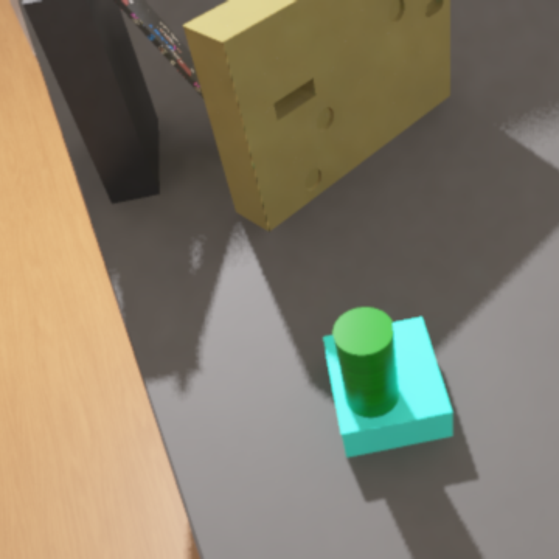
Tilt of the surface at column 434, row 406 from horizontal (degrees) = 1
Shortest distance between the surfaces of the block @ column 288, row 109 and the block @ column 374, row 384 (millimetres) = 125
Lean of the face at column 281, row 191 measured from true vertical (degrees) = 0
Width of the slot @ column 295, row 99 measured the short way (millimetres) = 13
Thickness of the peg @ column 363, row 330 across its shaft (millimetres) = 29
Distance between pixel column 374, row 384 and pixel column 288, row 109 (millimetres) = 212
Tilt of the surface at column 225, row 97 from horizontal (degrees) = 90
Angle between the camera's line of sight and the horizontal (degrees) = 45
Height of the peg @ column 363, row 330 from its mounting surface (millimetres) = 53
